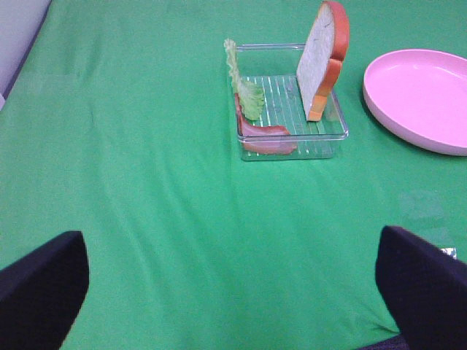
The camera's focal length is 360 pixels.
Operator: What lateral and vertical jog brings the TCP onto the line toward the bread slice at column 319, row 65?
Robot: Right by 117 millimetres and up by 21 millimetres
Operator: Is the lettuce at column 250, row 92 still farther away than 560 millimetres along the line the tool tip is pointing?
Robot: No
Operator: How far in front of the end effector tip, along its axis, is the bread slice at column 319, row 65?
Robot: Around 369 millimetres
Operator: Which way to the lettuce at column 250, row 92 from the tool tip, left or right?
Robot: Right
